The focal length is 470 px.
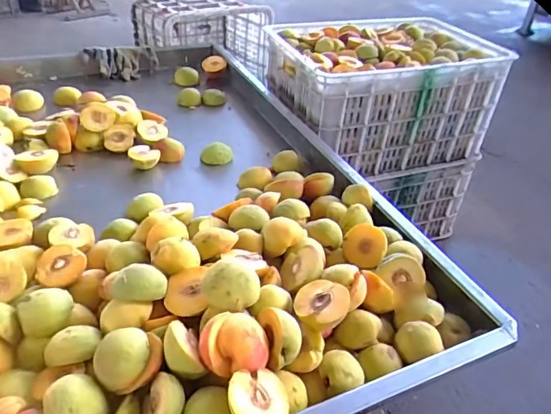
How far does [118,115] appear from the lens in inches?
37.29

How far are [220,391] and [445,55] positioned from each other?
1124 millimetres

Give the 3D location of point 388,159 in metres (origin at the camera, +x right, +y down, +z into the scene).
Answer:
(0.301, -0.126, 1.235)

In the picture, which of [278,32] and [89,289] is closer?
[89,289]

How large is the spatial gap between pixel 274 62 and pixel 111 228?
0.693 metres

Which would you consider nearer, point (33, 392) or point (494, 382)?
point (33, 392)

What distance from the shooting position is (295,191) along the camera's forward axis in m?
0.781

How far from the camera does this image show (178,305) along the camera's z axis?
51.8cm

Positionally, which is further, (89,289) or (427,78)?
(427,78)

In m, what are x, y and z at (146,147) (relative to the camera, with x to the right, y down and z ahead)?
(-0.248, -0.115, 0.899)

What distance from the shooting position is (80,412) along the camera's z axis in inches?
16.64

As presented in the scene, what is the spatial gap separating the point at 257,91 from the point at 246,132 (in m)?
0.116

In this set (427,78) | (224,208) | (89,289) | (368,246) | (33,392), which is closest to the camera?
(33,392)

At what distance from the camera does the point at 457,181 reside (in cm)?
150.2

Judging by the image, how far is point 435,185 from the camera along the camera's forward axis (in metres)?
1.435

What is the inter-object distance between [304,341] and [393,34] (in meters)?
1.129

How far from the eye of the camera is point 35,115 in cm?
106.1

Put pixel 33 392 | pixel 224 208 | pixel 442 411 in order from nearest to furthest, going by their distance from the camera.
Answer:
1. pixel 33 392
2. pixel 224 208
3. pixel 442 411

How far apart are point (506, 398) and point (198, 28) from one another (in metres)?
1.526

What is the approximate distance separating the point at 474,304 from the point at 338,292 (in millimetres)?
209

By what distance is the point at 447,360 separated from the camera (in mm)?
519

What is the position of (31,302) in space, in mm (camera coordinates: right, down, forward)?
(-275, 107, 524)

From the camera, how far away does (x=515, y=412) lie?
3.309 ft
